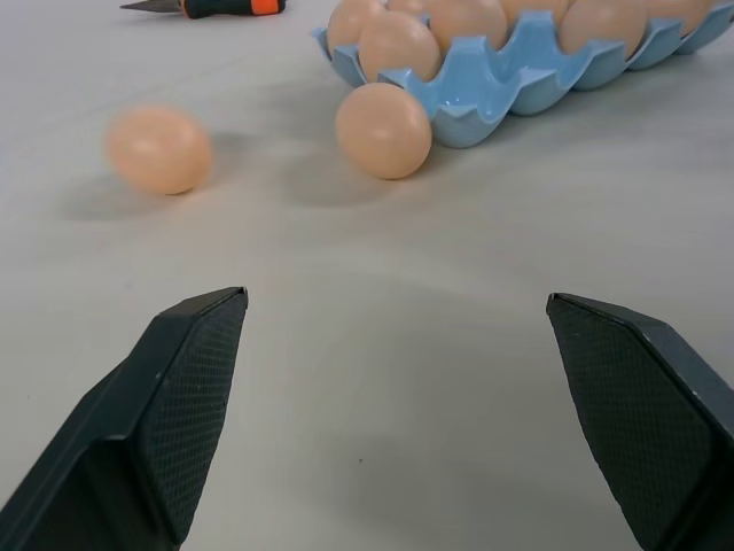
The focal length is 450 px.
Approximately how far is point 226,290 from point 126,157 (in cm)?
14.4

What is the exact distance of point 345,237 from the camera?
184 millimetres

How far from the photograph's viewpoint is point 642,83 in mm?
258

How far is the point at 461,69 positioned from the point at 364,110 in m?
0.06

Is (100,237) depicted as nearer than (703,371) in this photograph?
No

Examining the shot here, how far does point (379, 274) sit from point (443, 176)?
2.73 inches

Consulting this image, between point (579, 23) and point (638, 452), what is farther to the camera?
point (579, 23)

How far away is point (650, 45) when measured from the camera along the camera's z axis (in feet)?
0.81

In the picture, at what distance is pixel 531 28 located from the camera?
23.2cm

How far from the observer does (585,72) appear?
238mm

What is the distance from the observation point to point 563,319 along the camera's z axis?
97mm

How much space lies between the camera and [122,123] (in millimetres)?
207

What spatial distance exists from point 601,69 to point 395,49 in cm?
11.1

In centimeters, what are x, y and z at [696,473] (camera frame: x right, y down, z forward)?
(4.4, 2.6, 6.0)

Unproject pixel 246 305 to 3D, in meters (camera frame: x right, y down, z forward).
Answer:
(-0.027, 0.006, 0.103)

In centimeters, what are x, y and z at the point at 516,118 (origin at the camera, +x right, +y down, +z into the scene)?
(8.0, -8.5, 24.0)

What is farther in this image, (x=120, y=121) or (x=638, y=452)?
(x=120, y=121)

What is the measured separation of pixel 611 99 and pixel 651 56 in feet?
0.14

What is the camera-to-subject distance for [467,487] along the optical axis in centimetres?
10.6

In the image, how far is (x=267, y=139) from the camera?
0.824 ft

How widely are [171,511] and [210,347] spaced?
1.03 inches
